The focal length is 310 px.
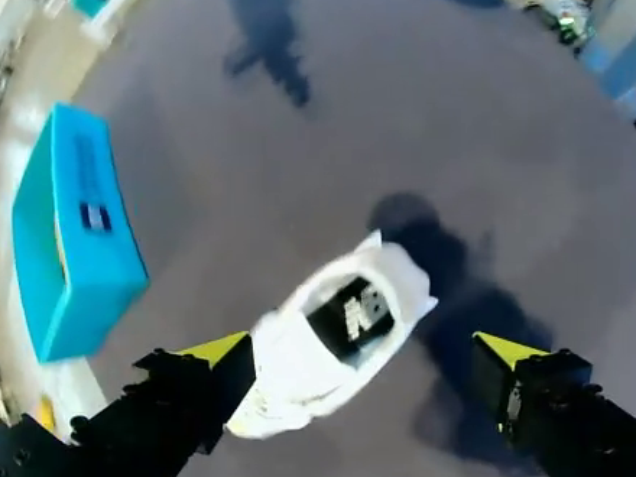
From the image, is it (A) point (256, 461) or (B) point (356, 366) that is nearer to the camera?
(B) point (356, 366)

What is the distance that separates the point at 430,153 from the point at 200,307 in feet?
1.099

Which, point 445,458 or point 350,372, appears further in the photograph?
point 445,458

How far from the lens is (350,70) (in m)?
0.327

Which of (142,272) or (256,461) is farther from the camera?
(142,272)

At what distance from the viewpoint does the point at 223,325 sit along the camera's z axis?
36.3 cm

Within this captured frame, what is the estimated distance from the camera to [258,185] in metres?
0.355

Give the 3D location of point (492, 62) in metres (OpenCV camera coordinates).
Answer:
(0.198, -0.207, 0.272)

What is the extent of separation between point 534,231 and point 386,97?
0.218 m

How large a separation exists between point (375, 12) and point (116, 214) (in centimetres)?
48.6

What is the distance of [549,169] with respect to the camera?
9.82 inches

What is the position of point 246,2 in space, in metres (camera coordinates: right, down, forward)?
(-0.139, -0.393, 0.395)

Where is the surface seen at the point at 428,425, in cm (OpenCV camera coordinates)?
(11.3, 21.1, 27.7)

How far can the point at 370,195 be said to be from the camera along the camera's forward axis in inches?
12.27

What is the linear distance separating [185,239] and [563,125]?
491mm

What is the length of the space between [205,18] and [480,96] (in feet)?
1.585

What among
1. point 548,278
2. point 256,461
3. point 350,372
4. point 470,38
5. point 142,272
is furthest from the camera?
point 142,272

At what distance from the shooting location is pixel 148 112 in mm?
442

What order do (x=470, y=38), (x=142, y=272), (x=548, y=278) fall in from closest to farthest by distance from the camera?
1. (x=548, y=278)
2. (x=470, y=38)
3. (x=142, y=272)

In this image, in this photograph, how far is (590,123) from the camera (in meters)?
0.230

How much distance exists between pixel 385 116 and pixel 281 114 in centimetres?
12.8

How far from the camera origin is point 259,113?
0.363 meters

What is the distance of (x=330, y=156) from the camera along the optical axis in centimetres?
32.8
